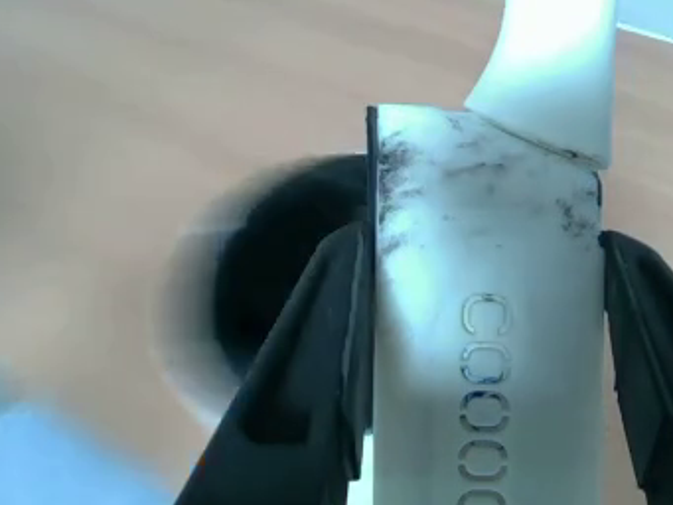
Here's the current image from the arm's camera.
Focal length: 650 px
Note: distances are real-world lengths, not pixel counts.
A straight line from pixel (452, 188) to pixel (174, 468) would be 15 in long.
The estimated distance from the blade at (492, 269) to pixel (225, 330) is 7 in.
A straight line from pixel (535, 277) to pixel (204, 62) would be 26 in long.
